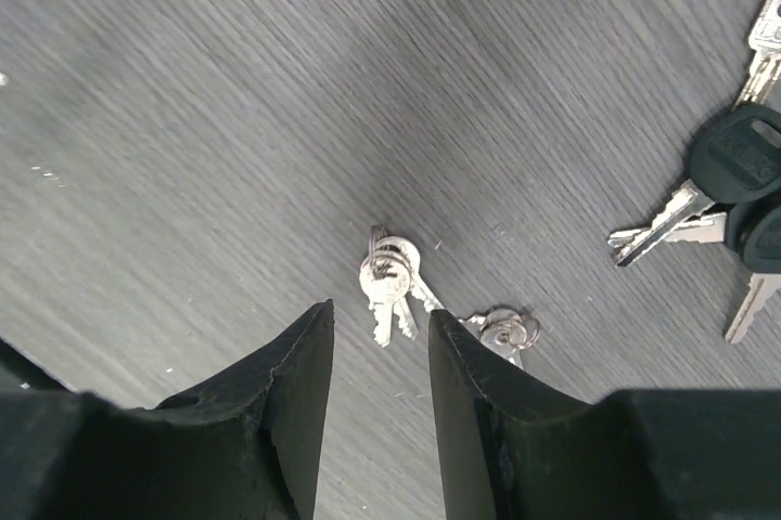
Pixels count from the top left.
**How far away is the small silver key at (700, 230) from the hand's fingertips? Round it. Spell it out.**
eleven centimetres

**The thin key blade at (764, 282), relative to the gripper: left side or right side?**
right

